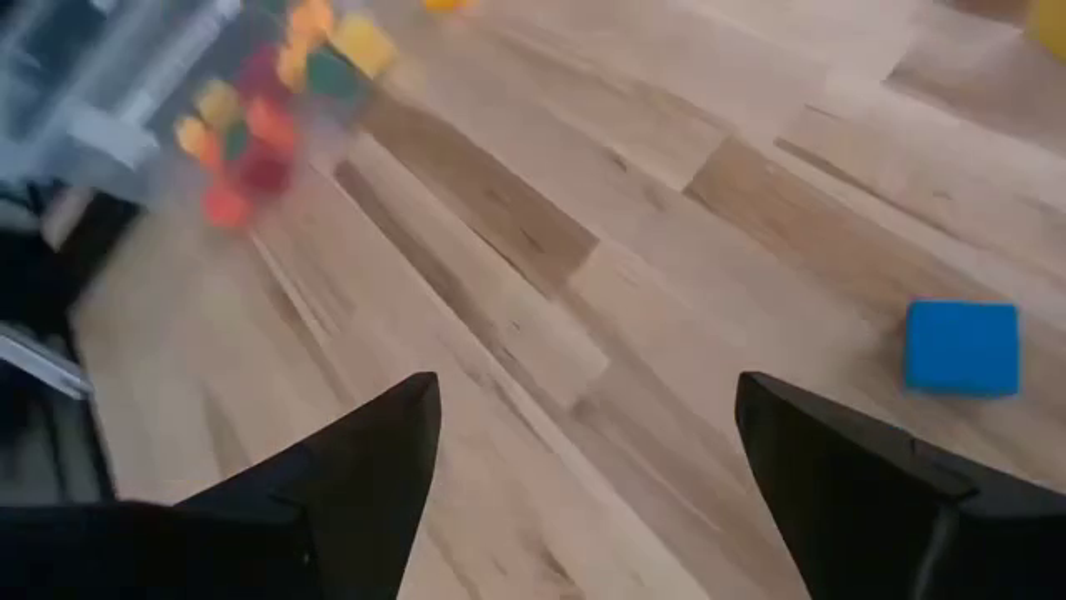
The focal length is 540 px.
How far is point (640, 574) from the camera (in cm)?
23.9
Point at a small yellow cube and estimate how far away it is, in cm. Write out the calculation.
Location: (217, 100)
Endpoints: (203, 119), (233, 89)
Span in the image = sqrt((233 - 203)**2 + (119 - 89)**2) = 42 px
Physical span ~ 3.0 cm
Depth = focal length * physical span / span in the image = 540 * 3.0 / 42 = 38.6 cm
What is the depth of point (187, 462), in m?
0.412
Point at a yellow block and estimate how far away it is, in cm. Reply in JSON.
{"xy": [360, 40], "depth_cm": 39.3}
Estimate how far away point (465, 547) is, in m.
0.283
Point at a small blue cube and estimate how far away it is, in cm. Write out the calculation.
Location: (963, 344)
Endpoints: (961, 393), (965, 301)
Span in the image = sqrt((965 - 961)**2 + (393 - 301)**2) = 92 px
Physical span ~ 3.2 cm
Depth = focal length * physical span / span in the image = 540 * 3.2 / 92 = 18.8 cm
